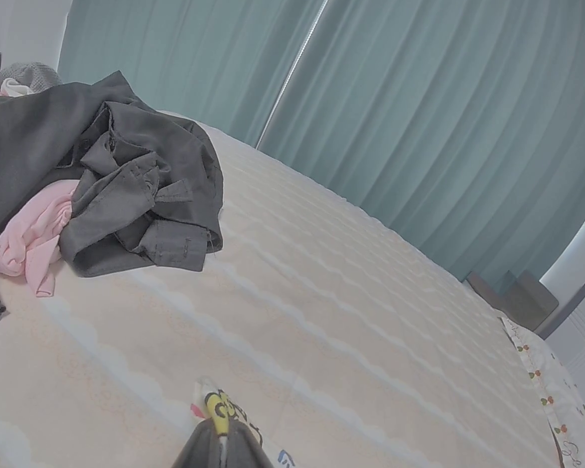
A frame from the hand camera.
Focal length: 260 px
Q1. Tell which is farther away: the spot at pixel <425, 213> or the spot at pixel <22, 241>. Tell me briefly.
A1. Probably the spot at pixel <425, 213>.

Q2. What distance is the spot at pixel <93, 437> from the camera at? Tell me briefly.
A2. Its depth is about 78 millimeters.

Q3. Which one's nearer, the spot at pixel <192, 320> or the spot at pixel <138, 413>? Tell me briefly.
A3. Pretty sure it's the spot at pixel <138, 413>.

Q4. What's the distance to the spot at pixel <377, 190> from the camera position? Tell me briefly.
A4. Roughly 1272 millimeters from the viewpoint.

